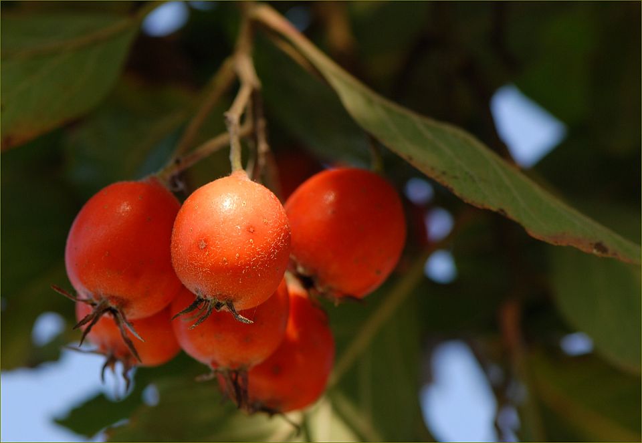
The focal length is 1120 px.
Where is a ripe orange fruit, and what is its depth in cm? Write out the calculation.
Location: (124, 252)
Edge pixels: (83, 337), (138, 181)
Span in the image = √((138 − 83)² + (337 − 181)²) = 165 px
True span ≈ 1.8 cm
Distance = focal length × true span / span in the image = 1120 × 1.8 / 165 = 12.2 cm
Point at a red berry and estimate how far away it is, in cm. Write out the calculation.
Location: (231, 243)
Edge pixels: (227, 307), (236, 172)
Span in the image = √((236 − 227)² + (307 − 172)²) = 135 px
True span ≈ 1.4 cm
Distance = focal length × true span / span in the image = 1120 × 1.4 / 135 = 11.6 cm
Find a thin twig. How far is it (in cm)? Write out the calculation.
Location: (206, 105)
Edge pixels: (173, 160), (232, 58)
Span in the image = √((232 − 173)² + (160 − 58)²) = 118 px
True span ≈ 1.6 cm
Distance = focal length × true span / span in the image = 1120 × 1.6 / 118 = 15.2 cm
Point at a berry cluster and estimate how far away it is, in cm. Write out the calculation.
Location: (231, 277)
Edge pixels: (54, 288), (396, 261)
Span in the image = √((396 − 54)² + (288 − 261)²) = 343 px
True span ≈ 3.9 cm
Distance = focal length × true span / span in the image = 1120 × 3.9 / 343 = 12.7 cm
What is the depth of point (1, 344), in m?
0.18
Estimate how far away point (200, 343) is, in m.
0.13
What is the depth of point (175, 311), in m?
0.13
